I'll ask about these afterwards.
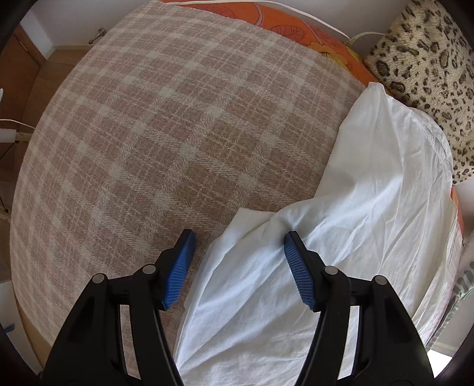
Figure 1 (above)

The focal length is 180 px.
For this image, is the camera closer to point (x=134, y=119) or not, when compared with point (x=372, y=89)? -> yes
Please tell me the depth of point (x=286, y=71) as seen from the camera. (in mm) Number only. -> 149
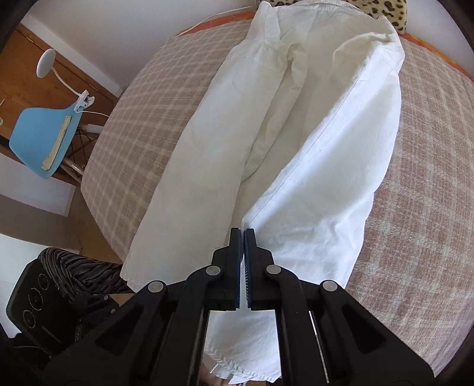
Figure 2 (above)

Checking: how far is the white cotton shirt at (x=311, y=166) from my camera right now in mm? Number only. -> 133
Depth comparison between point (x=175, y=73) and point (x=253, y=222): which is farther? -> point (x=175, y=73)
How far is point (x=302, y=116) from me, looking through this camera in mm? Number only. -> 174
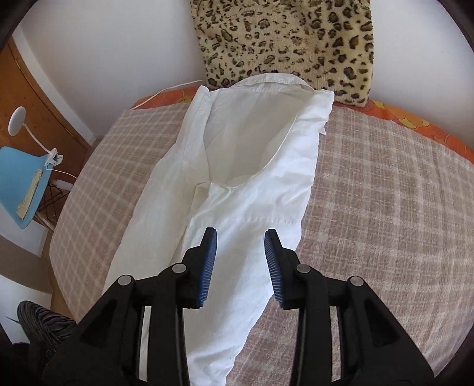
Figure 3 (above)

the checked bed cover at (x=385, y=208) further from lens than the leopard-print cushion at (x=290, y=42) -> no
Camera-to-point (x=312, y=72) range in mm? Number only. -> 264
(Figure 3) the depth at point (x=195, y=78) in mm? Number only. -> 477
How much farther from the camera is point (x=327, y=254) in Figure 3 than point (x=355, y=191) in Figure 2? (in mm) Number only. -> 43
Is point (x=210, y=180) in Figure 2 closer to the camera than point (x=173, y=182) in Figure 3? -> yes
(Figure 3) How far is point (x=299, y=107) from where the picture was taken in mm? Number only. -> 245
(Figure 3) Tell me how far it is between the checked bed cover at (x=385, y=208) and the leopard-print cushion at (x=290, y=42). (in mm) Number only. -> 312
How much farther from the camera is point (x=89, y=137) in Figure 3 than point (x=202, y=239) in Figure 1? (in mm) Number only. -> 1144
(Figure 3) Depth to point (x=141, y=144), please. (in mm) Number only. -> 362
